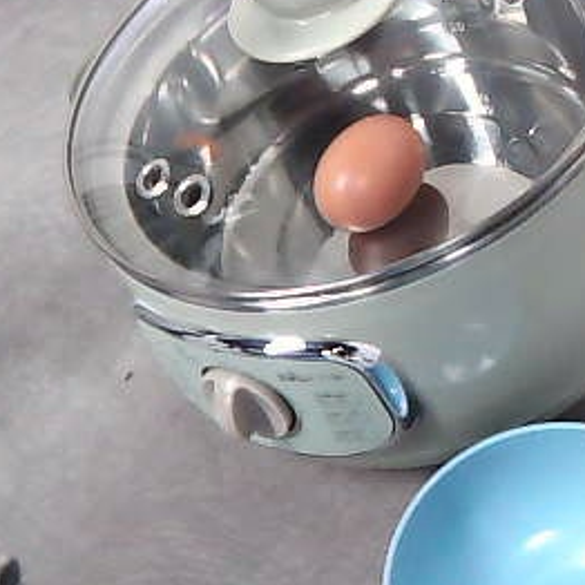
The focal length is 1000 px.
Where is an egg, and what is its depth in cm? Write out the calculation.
Location: (373, 161)
Edge pixels: (318, 208), (420, 140)
Apparent size = √((420 − 318)² + (208 − 140)²) = 123 px
Real size ≈ 5.3 cm
Distance from the camera = focal length × real size / apparent size = 1000 × 5.3 / 123 = 43.1 cm
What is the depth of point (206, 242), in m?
0.444
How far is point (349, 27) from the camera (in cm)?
35.8
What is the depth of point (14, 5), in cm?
78.9
